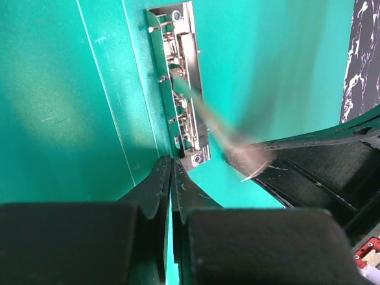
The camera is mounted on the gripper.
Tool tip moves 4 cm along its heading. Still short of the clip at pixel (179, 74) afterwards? nope
